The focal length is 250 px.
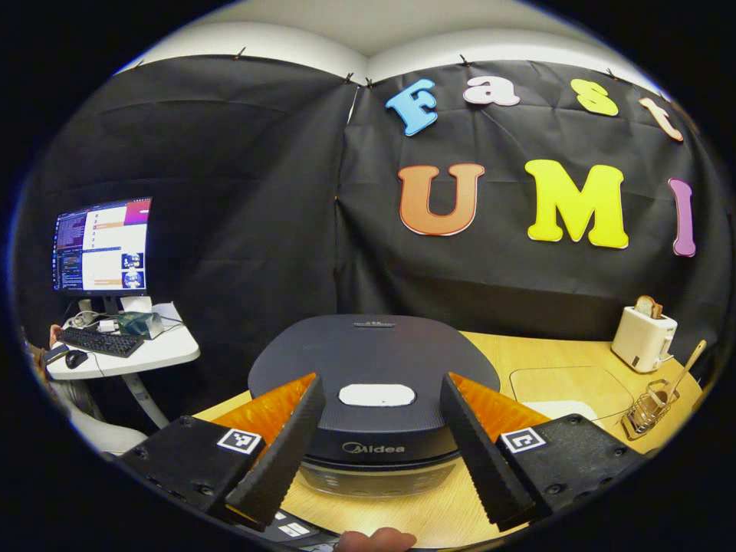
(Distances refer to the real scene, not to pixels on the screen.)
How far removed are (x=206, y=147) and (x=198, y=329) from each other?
74.5 cm

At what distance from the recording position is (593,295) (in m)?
0.458

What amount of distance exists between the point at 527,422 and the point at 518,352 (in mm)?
588

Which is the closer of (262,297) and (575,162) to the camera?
(575,162)

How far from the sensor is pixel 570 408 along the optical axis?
0.264 m

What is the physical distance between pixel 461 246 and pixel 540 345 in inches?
16.64

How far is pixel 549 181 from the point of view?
49.8cm

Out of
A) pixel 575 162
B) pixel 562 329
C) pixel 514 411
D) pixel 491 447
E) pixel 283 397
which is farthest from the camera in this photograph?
pixel 562 329

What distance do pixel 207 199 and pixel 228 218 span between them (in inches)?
4.61

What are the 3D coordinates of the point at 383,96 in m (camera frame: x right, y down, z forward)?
(0.050, -0.948, 0.830)

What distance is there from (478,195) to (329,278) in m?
0.681

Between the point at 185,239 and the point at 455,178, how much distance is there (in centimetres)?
95.1

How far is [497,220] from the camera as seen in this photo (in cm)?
62.5

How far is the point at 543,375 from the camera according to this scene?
1.302 ft

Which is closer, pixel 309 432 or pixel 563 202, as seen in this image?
pixel 309 432

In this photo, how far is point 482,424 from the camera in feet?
0.261

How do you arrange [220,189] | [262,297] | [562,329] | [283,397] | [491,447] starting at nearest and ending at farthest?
1. [491,447]
2. [283,397]
3. [562,329]
4. [220,189]
5. [262,297]

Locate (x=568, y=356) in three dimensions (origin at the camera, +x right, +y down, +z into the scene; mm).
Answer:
(530, 245, 450)

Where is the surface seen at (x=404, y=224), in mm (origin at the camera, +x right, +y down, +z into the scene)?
(122, -200, 800)

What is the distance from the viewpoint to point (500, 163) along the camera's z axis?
1.945 ft

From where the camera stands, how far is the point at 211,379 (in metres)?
0.764

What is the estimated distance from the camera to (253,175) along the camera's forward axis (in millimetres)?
750

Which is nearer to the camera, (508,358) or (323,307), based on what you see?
(508,358)
